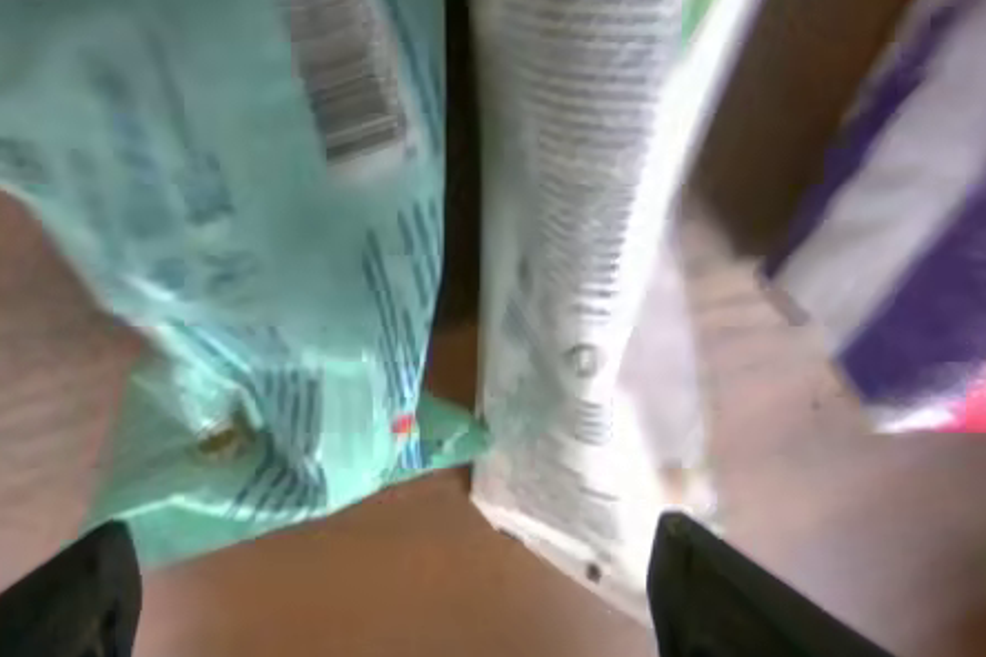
1. Quick check: is the hand left or right of the small green packet in the frame?
right
2. Getting the small green packet to the printed barcode means moving it which way on screen, right or left?
right
3. Down or up in the image: which way moves the gripper away from the small green packet?
down
